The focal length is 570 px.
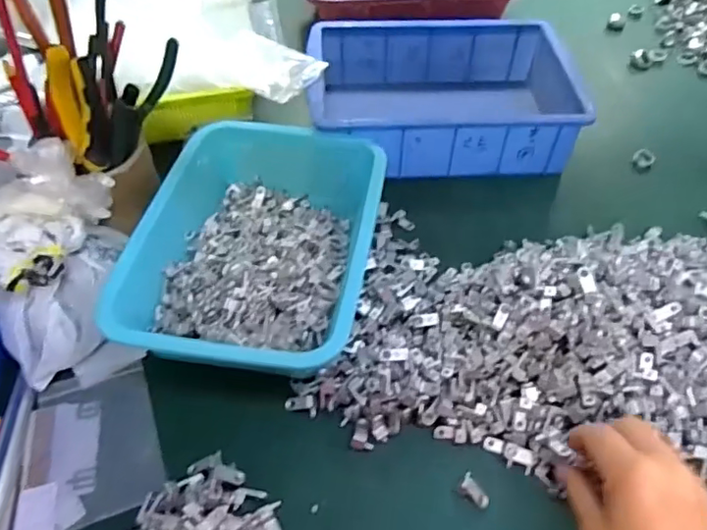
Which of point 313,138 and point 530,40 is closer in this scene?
point 313,138

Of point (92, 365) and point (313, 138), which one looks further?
point (313, 138)

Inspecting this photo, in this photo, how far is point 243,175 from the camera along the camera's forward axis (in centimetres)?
60.1

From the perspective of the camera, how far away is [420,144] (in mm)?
603

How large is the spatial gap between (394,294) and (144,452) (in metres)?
0.238

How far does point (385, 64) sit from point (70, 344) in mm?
492

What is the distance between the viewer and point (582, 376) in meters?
0.424

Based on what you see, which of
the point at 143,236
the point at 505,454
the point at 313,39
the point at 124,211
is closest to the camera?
the point at 505,454

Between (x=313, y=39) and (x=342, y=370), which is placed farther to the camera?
(x=313, y=39)

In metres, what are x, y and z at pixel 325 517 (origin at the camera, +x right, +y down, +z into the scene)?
(-0.020, 0.181, 0.410)

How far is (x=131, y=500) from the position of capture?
426 mm

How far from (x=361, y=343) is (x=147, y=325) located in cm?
17.8

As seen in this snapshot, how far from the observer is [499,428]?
436 millimetres

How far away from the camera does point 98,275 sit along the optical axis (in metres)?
0.487

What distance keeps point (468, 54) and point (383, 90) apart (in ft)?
0.389

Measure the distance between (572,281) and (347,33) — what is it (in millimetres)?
419

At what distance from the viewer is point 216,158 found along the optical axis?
1.928 feet

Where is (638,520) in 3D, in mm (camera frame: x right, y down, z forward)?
(151, 136, 298)

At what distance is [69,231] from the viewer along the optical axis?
47.1 cm

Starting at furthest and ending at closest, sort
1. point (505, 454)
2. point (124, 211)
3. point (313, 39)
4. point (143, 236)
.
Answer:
point (313, 39), point (124, 211), point (143, 236), point (505, 454)

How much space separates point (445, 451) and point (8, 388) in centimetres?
35.4

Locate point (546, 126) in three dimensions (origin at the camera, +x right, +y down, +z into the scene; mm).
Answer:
(204, -147, 596)

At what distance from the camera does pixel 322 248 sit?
0.522 m
